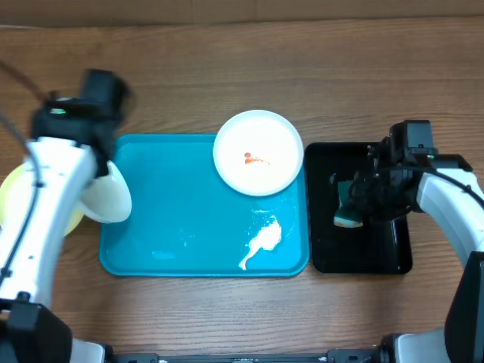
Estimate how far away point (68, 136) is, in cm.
50.0
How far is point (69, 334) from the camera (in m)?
0.47
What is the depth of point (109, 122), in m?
0.54
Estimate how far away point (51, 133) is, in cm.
50.2
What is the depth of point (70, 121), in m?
0.51
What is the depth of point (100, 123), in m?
0.52
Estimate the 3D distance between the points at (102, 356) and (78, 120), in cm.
36.5
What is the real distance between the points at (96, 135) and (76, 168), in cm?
4.9
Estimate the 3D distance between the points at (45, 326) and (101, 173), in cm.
32.1
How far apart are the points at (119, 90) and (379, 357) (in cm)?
55.2
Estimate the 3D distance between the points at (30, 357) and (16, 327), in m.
0.04
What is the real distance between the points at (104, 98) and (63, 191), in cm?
16.3
